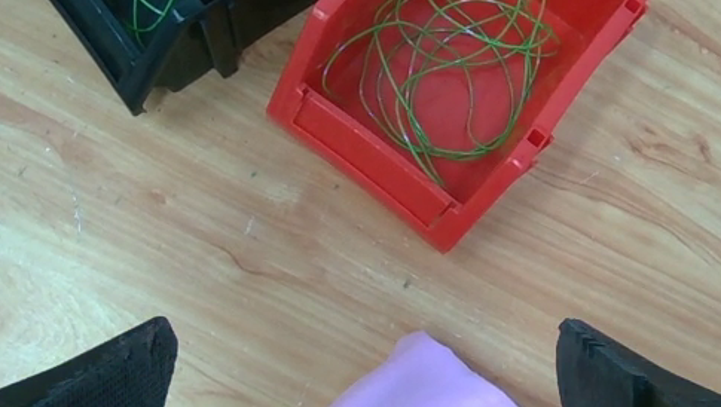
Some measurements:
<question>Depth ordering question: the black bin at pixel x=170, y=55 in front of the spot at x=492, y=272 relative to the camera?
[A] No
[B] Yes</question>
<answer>[B]</answer>
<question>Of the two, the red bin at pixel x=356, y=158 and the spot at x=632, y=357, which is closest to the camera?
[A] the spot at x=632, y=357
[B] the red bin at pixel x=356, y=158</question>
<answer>[A]</answer>
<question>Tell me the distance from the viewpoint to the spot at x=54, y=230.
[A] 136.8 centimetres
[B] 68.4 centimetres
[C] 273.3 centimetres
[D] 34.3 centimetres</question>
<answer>[D]</answer>
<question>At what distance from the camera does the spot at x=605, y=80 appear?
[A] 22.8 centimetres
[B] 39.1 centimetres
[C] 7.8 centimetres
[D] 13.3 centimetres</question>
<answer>[B]</answer>
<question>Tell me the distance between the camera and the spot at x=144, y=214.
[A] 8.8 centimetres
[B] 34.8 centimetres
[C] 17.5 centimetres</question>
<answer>[B]</answer>
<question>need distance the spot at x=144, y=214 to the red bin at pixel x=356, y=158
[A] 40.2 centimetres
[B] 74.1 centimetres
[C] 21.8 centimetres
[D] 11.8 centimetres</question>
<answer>[D]</answer>
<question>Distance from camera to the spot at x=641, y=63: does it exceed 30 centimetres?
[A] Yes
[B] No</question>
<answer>[A]</answer>
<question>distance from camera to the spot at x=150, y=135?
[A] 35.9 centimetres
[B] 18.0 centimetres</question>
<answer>[A]</answer>
